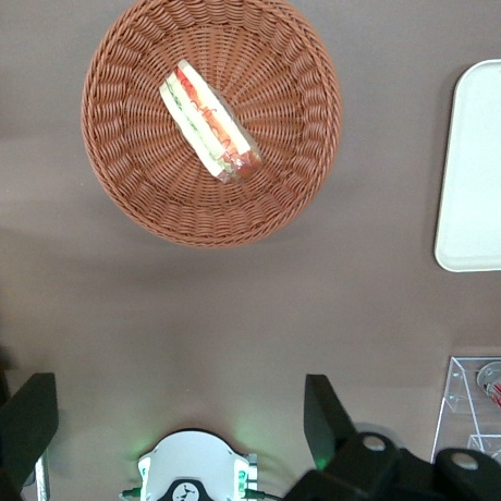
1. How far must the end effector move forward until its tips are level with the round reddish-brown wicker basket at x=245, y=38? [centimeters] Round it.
approx. 36 cm
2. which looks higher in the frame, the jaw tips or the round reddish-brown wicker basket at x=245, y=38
the round reddish-brown wicker basket at x=245, y=38
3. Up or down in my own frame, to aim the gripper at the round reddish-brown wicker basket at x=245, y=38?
up
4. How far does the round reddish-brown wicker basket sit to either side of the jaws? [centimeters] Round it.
5 cm to the right
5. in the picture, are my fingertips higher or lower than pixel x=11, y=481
higher
